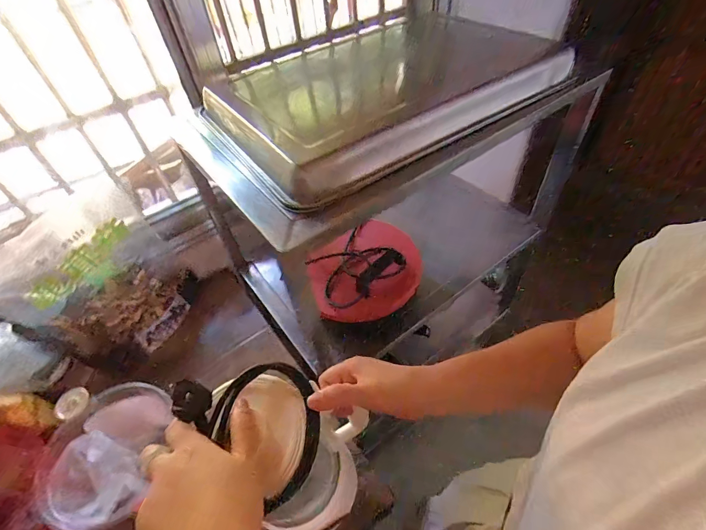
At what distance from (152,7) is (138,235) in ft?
1.586

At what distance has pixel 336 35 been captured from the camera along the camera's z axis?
1.011 meters

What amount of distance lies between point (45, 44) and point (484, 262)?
3.355 ft

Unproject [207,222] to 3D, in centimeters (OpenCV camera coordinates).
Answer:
(-36.7, -10.6, 90.5)

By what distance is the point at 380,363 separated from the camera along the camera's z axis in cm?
38.2

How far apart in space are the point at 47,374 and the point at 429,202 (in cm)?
87.5

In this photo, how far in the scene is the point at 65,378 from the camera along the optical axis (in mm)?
764

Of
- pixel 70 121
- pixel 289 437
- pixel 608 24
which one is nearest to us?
pixel 289 437

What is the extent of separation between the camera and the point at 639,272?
28.6 centimetres

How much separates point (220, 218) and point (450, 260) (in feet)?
1.836

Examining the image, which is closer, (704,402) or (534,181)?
(704,402)

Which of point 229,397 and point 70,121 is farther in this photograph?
point 70,121

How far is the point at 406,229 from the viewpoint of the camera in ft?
2.671

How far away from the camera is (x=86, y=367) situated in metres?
0.795

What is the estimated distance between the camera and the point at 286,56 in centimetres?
96.2

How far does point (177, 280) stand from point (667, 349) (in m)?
0.939

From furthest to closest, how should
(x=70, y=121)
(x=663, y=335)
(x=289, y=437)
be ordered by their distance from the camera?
(x=70, y=121) > (x=289, y=437) > (x=663, y=335)

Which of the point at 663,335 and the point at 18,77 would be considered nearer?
the point at 663,335

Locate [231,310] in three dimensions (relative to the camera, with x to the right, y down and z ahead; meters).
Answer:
(-0.330, 0.123, 0.978)

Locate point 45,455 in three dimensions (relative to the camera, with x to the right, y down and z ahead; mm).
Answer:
(-510, 316, 594)

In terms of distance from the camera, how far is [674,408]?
20.8 centimetres

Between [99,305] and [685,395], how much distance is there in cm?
90.2

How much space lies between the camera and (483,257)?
32.90 inches
